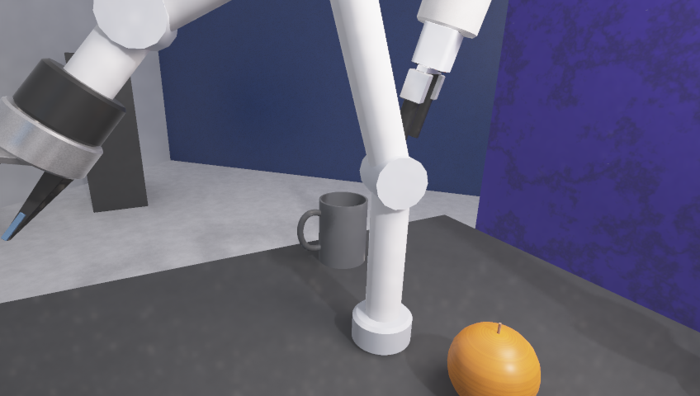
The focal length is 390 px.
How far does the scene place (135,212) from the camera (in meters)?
2.548

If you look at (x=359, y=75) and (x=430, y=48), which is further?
(x=430, y=48)

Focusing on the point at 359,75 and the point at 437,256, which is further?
the point at 437,256

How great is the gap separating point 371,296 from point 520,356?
154mm

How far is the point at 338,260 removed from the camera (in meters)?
0.599

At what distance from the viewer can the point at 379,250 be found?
0.397 meters

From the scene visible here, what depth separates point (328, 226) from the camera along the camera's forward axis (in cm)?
58.8

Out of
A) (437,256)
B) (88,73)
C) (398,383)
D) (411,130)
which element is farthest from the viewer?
(437,256)

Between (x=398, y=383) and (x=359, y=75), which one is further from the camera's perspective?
(x=398, y=383)

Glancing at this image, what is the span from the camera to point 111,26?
0.300 metres

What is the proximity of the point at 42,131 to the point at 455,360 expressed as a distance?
0.382 meters

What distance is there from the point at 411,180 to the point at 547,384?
0.823 feet

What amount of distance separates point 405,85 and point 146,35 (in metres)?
0.239

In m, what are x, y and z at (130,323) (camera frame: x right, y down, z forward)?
(-0.260, 0.149, 0.459)

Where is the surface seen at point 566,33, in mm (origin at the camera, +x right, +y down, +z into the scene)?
(387, -294, 691)

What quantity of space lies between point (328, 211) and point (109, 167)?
8.007ft

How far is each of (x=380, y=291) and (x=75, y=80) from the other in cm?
32.7

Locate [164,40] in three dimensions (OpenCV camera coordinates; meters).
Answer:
(-0.157, -0.134, 0.328)

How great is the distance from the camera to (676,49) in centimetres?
55.9

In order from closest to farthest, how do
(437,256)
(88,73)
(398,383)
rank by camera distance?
(88,73), (398,383), (437,256)

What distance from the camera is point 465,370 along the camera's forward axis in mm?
336

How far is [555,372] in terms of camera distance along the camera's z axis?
408mm

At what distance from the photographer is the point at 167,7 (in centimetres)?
30.8
